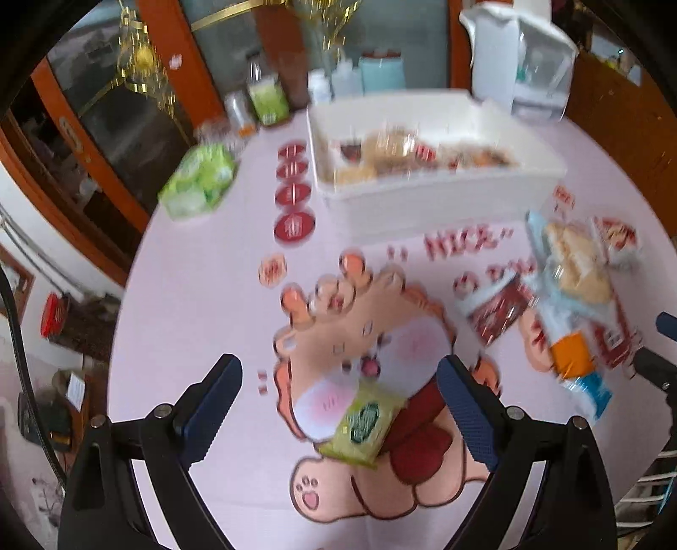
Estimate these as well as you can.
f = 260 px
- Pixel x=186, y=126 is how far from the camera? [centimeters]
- 52.9 cm
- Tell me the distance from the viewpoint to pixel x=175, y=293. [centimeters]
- 30.5 cm
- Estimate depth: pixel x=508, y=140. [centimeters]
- 29.7 cm
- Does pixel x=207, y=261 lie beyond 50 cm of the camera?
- No
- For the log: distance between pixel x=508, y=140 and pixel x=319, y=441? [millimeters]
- 476 mm
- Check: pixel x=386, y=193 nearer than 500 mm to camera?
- Yes
